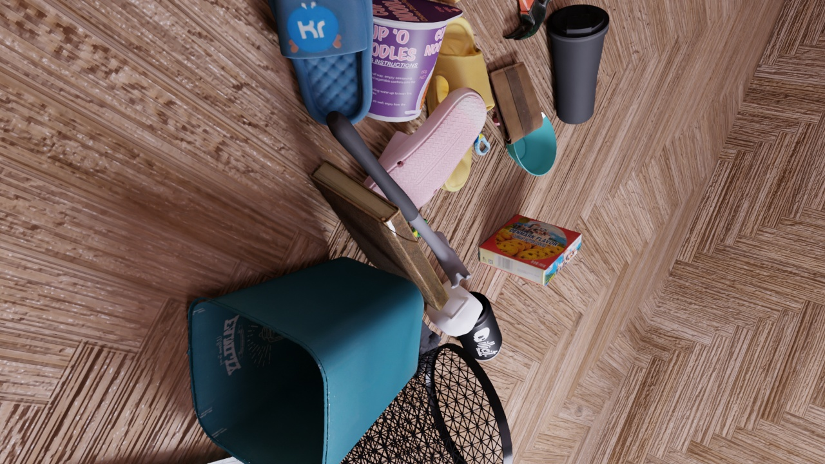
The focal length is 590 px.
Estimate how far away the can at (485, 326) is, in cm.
112.2
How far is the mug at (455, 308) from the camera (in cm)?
99.8
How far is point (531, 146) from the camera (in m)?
1.045
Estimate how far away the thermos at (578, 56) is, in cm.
110.5
